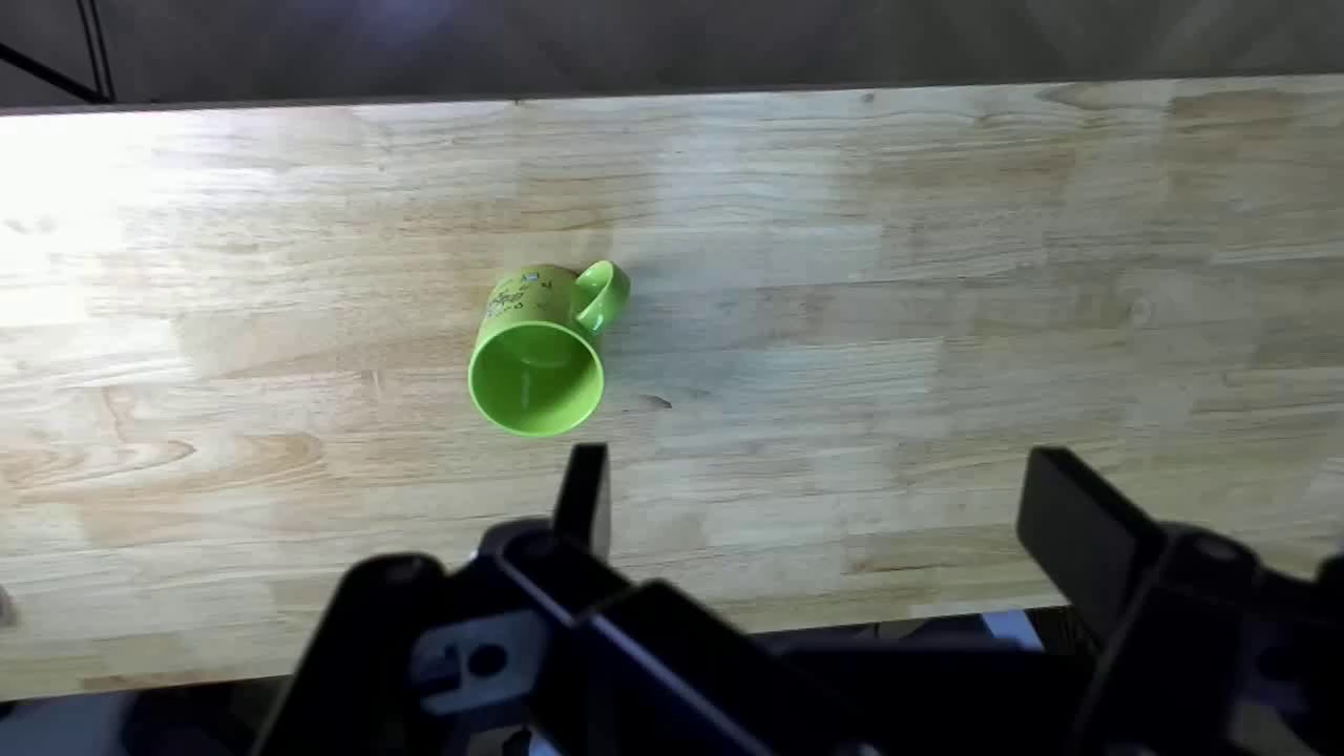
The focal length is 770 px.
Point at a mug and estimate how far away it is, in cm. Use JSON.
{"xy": [536, 357], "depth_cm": 57.5}
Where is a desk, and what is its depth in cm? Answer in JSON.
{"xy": [798, 316], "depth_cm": 59.1}
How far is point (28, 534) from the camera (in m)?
0.623
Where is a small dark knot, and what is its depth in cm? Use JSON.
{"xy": [655, 402], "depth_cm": 61.8}
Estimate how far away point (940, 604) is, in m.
0.776
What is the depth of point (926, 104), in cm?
52.0
